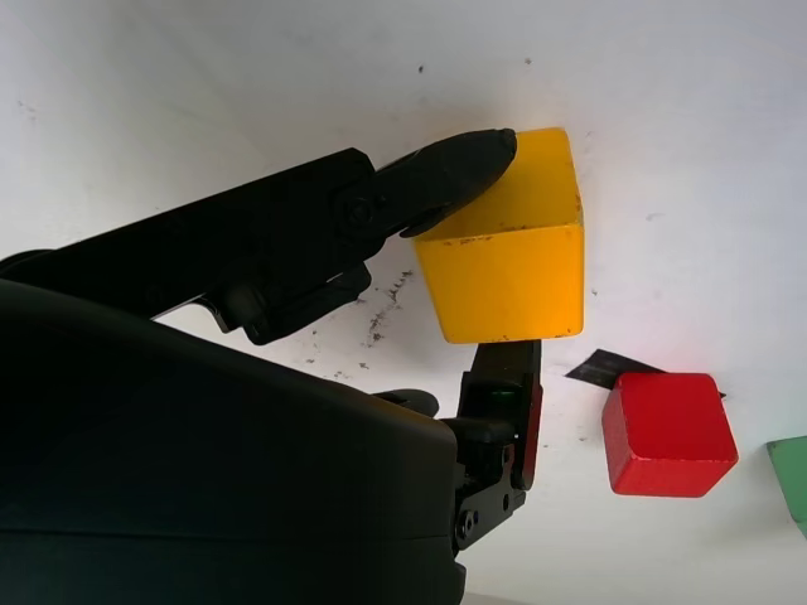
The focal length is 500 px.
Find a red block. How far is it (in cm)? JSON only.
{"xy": [671, 446], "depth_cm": 22.7}
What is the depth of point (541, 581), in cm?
61.0
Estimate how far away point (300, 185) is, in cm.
8.6
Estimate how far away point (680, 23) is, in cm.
13.2
